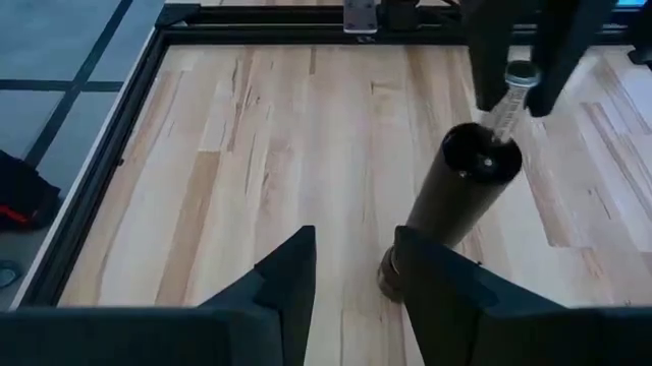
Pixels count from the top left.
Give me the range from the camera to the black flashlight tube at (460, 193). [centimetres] I'd estimate 17.2 centimetres.
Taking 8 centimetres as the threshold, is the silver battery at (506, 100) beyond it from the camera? Yes.
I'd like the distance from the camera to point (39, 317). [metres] Roughly 0.034 metres from the viewpoint.
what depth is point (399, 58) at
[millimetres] About 482 millimetres.
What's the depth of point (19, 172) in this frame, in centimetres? Approximately 112.5 centimetres.
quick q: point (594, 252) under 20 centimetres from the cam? No.
